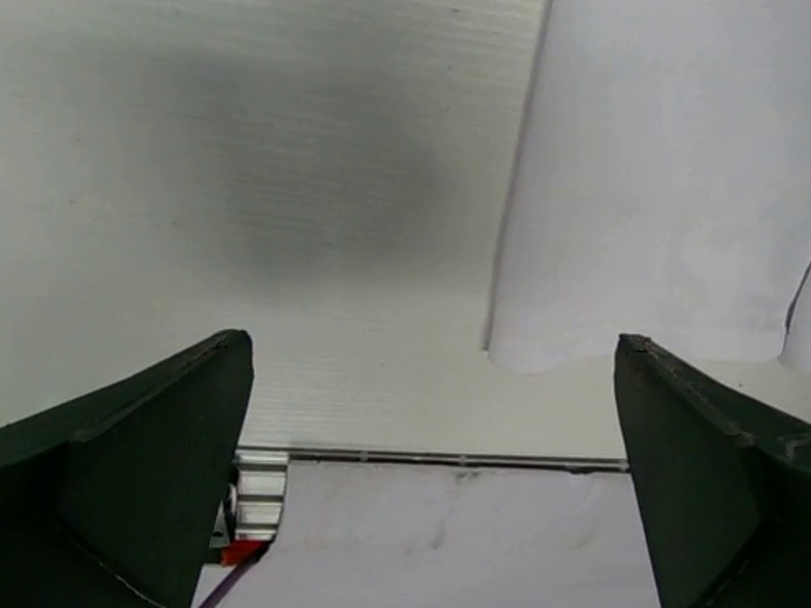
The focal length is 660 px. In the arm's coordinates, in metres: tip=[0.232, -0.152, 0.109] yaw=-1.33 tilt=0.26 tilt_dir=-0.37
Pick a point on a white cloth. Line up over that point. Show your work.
White cloth: pixel (743, 19)
Going straight down, the gripper lands at: (396, 147)
Gap right in the image ≈ 0.114 m
Gap up in the image ≈ 0.040 m
Image right, in the arm's axes = (cos(yaw), sin(yaw)) = (cos(-1.33), sin(-1.33)) = (0.238, -0.971)
Image up, in the arm's axes = (-sin(yaw), cos(yaw)) = (0.971, 0.238)
Move = gap right * image right + gap up * image up = 0.114 * (0.238, -0.971) + 0.040 * (0.971, 0.238) = (0.066, -0.101) m
Goal = tip + move = (0.232, -0.152) + (0.066, -0.101) = (0.298, -0.253) m
Length of the move = sqrt(0.066^2 + (-0.101)^2) = 0.121 m
Lined up before moving (within 0.02 m)? 0.121 >= 0.02, so no
